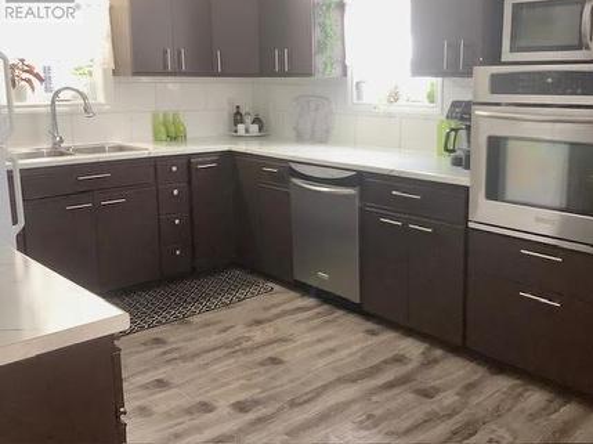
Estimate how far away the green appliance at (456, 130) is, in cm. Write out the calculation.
Endpoints: (458, 99), (455, 166)
Physical size ~ 36.4 cm
Size in the image = sqrt((458 - 455)**2 + (166 - 99)**2) = 67 px
Focal length ~ 630 px
Distance from the camera = focal length * physical size / size in the image = 630 * 36.4 / 67 = 342.3 cm
